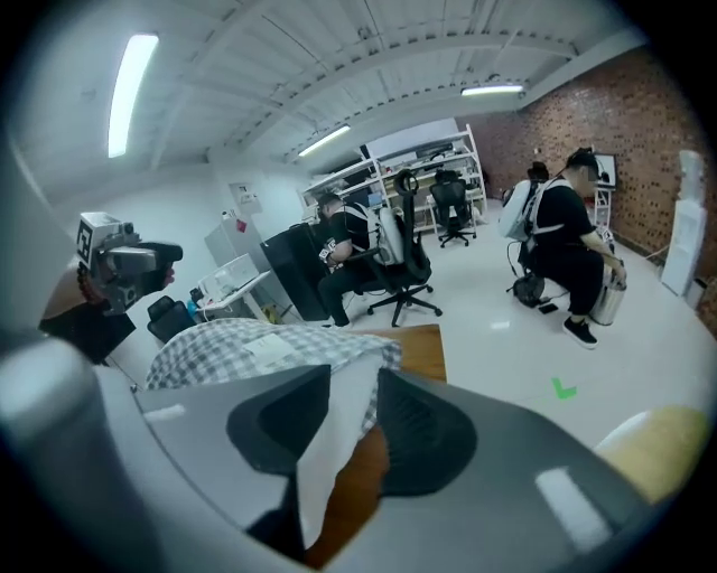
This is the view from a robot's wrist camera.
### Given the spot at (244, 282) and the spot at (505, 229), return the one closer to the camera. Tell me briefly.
Should be the spot at (505, 229).

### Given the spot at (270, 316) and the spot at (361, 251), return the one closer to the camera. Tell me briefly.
Should be the spot at (361, 251).

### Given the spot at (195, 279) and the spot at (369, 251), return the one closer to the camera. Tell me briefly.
Should be the spot at (369, 251).

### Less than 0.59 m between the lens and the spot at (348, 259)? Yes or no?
no

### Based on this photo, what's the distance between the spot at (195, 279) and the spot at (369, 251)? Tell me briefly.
Around 2.2 m, point to point.

